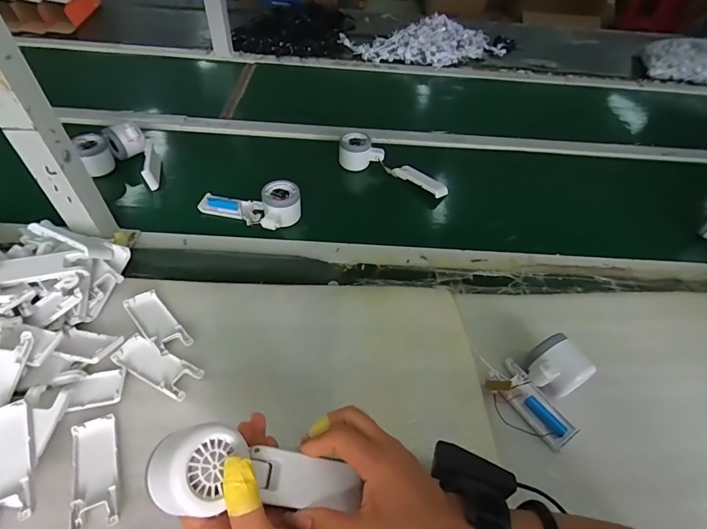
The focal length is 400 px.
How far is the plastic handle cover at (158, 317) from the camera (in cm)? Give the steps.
Edge pixels: (143, 292), (186, 346)
Physical size ≈ 8.4 cm
Apparent size = √((186 − 143)² + (346 − 292)²) = 69 px
Distance from the camera = focal length × physical size / apparent size = 400 × 8.4 / 69 = 48.7 cm
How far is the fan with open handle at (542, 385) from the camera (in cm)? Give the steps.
Edge pixels: (481, 357), (569, 440)
Physical size ≈ 13.5 cm
Apparent size = √((569 − 481)² + (440 − 357)²) = 121 px
Distance from the camera = focal length × physical size / apparent size = 400 × 13.5 / 121 = 44.6 cm
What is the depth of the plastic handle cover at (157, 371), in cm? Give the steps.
Edge pixels: (114, 352), (185, 395)
Physical size ≈ 9.5 cm
Apparent size = √((185 − 114)² + (395 − 352)²) = 83 px
Distance from the camera = focal length × physical size / apparent size = 400 × 9.5 / 83 = 45.8 cm
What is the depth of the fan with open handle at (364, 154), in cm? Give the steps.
Edge pixels: (338, 155), (448, 190)
Physical size ≈ 21.1 cm
Apparent size = √((448 − 338)² + (190 − 155)²) = 115 px
Distance from the camera = focal length × physical size / apparent size = 400 × 21.1 / 115 = 73.4 cm
